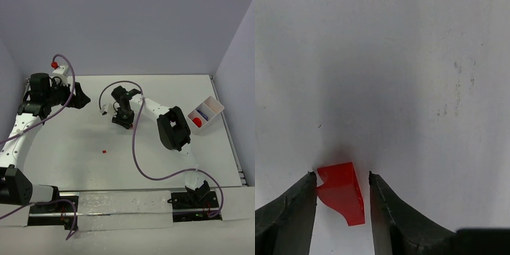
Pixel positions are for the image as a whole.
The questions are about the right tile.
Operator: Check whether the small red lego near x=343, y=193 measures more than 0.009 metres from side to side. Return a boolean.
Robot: true
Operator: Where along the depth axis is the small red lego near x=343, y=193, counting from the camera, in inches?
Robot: 5.6 inches
